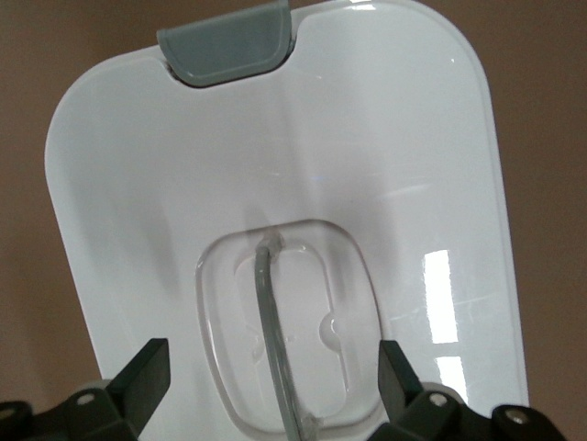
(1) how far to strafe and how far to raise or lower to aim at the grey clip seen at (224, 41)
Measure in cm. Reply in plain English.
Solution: 2.4 cm to the left and 14.7 cm up to line up with the grey clip seen at (224, 41).
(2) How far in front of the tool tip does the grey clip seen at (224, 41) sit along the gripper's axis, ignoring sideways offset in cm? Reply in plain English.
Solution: 1.4 cm along the approach axis.
